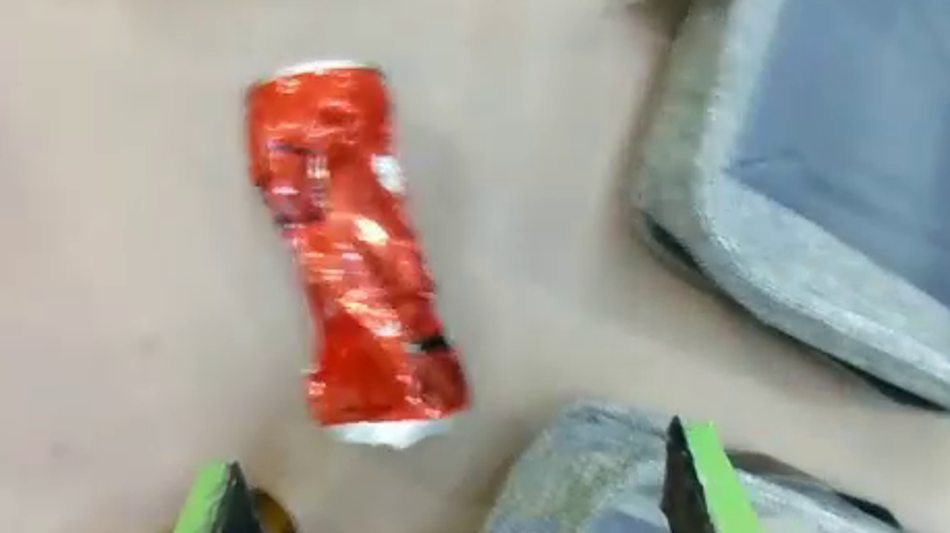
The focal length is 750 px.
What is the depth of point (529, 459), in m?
0.265
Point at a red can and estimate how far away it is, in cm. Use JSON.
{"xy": [386, 382], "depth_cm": 23.7}
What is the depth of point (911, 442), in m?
0.285
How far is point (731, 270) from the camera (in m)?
0.207
